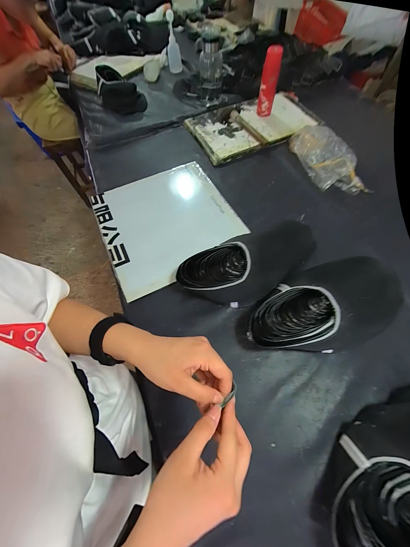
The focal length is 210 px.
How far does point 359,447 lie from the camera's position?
0.325 m

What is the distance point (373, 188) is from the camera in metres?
0.645

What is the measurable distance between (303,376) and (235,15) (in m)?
2.254

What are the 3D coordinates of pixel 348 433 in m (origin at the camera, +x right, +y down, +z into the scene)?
(0.240, 0.269, 0.351)

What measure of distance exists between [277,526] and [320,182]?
2.564ft

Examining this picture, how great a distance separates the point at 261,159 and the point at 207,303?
0.566m

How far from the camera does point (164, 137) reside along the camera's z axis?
2.773 feet

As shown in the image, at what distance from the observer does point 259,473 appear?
0.357 meters

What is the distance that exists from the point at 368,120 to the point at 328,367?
1.414 m

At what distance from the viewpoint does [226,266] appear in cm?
46.6

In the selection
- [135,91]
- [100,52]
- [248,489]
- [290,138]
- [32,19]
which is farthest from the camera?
[100,52]

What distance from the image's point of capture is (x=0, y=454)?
0.149 metres

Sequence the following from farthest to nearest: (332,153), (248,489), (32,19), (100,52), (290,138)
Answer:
(100,52) > (32,19) > (290,138) > (332,153) > (248,489)

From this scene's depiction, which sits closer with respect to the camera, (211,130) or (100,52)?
(211,130)

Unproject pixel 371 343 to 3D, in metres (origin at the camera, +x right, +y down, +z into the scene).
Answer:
(0.355, 0.149, 0.446)

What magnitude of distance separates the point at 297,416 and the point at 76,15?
2132mm

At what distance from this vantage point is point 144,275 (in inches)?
21.81

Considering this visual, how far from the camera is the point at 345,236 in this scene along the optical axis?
22.41 inches

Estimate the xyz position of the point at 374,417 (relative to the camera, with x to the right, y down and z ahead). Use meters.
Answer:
(0.283, 0.241, 0.350)

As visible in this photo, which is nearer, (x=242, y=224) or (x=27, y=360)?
(x=27, y=360)

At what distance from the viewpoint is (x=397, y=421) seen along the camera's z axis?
32.1 cm

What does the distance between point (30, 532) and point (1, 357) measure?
4.91 inches

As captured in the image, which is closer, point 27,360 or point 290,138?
point 27,360
